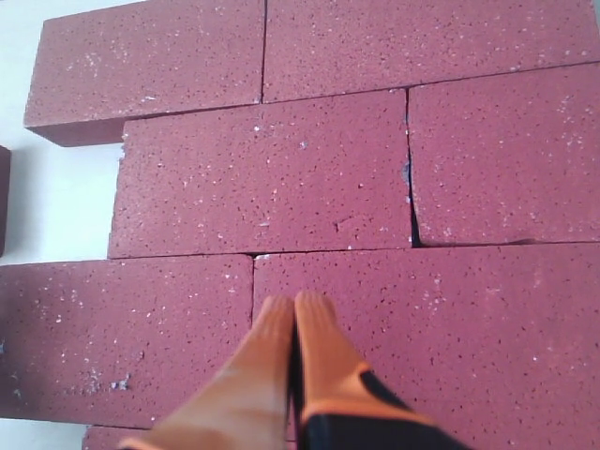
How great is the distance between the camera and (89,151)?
461mm

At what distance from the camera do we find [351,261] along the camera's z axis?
0.314m

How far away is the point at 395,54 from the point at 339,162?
92mm

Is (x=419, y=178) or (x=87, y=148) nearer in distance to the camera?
(x=419, y=178)

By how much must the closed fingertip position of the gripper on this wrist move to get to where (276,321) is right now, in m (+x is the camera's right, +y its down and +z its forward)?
(-0.004, -0.007, -0.021)

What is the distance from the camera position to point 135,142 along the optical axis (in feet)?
1.292

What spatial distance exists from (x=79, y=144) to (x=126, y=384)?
24.3 centimetres

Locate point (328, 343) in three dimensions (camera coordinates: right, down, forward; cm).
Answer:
(0.6, 2.7, 9.0)

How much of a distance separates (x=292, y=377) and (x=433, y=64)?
0.951 feet

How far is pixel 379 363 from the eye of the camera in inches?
11.52

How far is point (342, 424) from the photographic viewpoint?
0.212ft

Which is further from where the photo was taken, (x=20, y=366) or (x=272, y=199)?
(x=20, y=366)

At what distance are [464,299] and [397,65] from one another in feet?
0.570

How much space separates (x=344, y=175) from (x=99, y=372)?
23.3 centimetres

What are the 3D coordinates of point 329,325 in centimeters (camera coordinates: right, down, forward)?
(0.7, 2.5, 9.8)

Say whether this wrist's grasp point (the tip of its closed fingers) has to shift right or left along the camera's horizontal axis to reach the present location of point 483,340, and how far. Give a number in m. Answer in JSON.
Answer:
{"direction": "right", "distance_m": 0.111}

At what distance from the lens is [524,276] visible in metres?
0.282

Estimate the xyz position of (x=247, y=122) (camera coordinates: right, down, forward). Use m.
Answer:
(-0.040, -0.066, 0.367)

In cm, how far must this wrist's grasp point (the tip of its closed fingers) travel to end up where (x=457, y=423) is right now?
20.2

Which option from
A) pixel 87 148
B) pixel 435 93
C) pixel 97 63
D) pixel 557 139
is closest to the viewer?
pixel 557 139

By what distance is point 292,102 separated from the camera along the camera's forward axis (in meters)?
0.360

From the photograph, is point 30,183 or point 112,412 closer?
point 112,412

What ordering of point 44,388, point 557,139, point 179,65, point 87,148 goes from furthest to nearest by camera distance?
point 87,148, point 179,65, point 44,388, point 557,139

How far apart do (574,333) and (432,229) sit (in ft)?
0.321

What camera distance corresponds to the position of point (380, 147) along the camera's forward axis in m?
0.330

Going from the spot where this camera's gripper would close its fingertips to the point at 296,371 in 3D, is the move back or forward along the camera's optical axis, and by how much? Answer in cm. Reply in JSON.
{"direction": "back", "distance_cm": 2.0}

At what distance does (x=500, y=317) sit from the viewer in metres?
0.280
